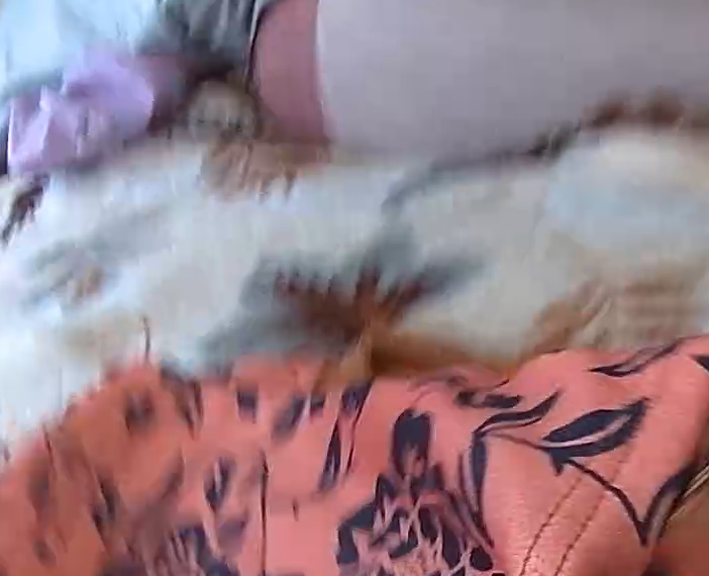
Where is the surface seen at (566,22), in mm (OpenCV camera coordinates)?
(131, -191, 393)

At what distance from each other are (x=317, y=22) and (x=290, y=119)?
0.091m

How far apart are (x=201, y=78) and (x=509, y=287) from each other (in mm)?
397

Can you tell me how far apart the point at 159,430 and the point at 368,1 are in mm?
357

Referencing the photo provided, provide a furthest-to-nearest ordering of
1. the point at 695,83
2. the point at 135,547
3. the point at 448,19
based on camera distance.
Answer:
the point at 448,19
the point at 695,83
the point at 135,547

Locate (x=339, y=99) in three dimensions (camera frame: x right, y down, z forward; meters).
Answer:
(-0.019, -0.156, 0.506)

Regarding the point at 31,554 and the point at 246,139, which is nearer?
the point at 31,554

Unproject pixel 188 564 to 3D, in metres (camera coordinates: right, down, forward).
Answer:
(-0.069, 0.099, 0.217)

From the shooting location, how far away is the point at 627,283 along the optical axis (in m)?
0.318

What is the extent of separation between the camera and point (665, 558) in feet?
0.640

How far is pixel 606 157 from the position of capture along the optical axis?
15.61 inches

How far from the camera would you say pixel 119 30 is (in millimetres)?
560

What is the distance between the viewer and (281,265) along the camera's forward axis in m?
0.420

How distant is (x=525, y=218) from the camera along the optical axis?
1.255 ft

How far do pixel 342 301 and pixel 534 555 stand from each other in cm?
28.8

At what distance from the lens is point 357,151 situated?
0.516 meters

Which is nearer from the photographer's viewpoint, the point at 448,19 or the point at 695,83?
the point at 695,83

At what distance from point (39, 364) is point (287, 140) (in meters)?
0.272

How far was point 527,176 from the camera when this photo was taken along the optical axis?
417 millimetres

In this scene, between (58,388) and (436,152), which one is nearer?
(58,388)

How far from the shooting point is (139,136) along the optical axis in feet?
1.838

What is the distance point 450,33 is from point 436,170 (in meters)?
0.106

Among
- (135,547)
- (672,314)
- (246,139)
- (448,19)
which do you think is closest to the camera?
(135,547)
